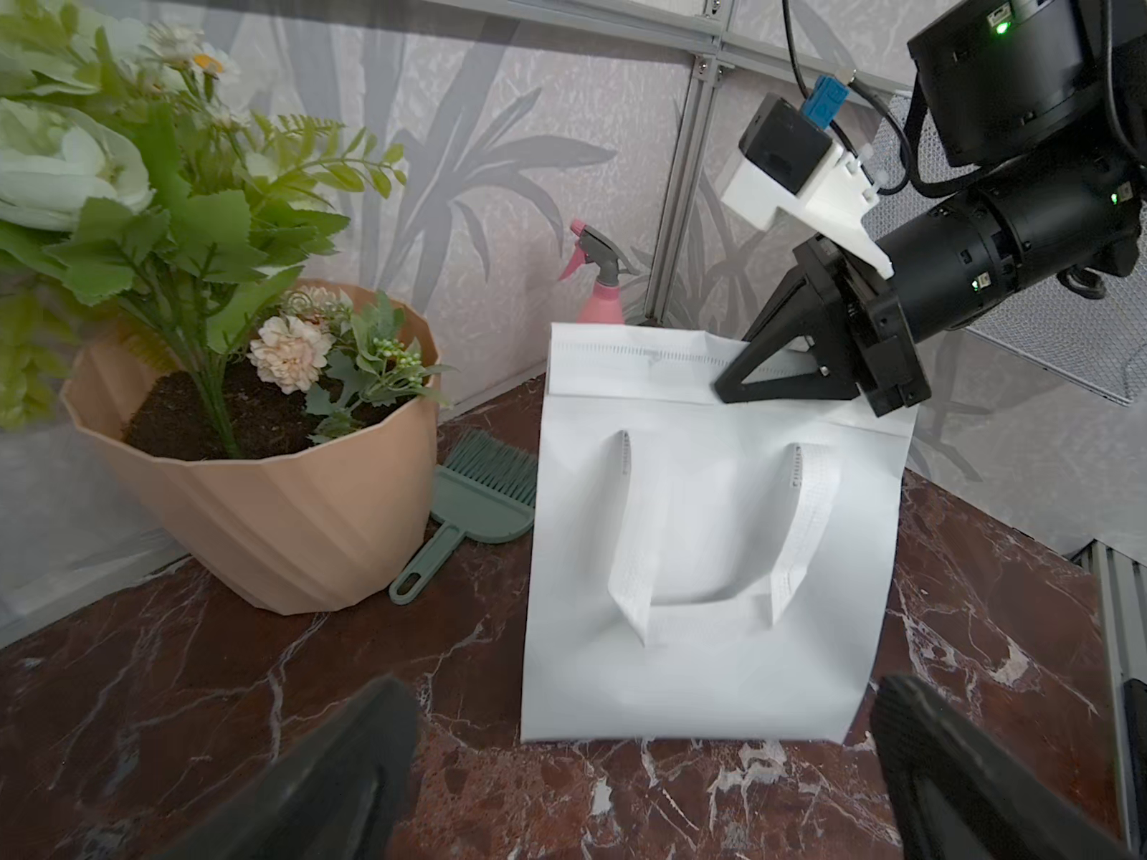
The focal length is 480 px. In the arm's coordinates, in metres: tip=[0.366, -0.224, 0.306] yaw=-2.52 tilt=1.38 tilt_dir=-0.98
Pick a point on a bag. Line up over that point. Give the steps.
Bag: at (719, 514)
Spot straight below the gripper: below the picture
Gap right in the picture ≈ 0.069 m
Gap up in the picture ≈ 0.160 m
Picture right, in the arm's axes = (cos(yaw), sin(yaw)) = (cos(-2.52), sin(-2.52)) = (-0.813, -0.582)
Picture up, in the arm's axes = (-sin(yaw), cos(yaw)) = (0.582, -0.813)
Move = gap right × picture right + gap up × picture up = 0.069 × (-0.813, -0.582) + 0.160 × (0.582, -0.813) = (0.037, -0.170) m
Target = tip + move = (0.366, -0.224) + (0.037, -0.170) = (0.403, -0.394) m
Distance to move = √(0.037² + (-0.170)²) = 0.174 m
Lined up already (within 0.02 m)? 0.174 ≥ 0.02, so no
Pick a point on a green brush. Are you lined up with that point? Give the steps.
Green brush: at (484, 479)
Spot straight below the gripper: below the picture
Gap right in the picture ≈ -0.116 m
Gap up in the picture ≈ 0.323 m
Picture right, in the arm's axes = (cos(yaw), sin(yaw)) = (cos(-2.52), sin(-2.52)) = (-0.813, -0.582)
Picture up, in the arm's axes = (-sin(yaw), cos(yaw)) = (0.582, -0.813)
Move = gap right × picture right + gap up × picture up = -0.116 × (-0.813, -0.582) + 0.323 × (0.582, -0.813) = (0.282, -0.195) m
Target = tip + move = (0.366, -0.224) + (0.282, -0.195) = (0.648, -0.419) m
Distance to move = √(0.282² + (-0.195)²) = 0.343 m
Lined up (within 0.02 m)? 0.343 ≥ 0.02, so no
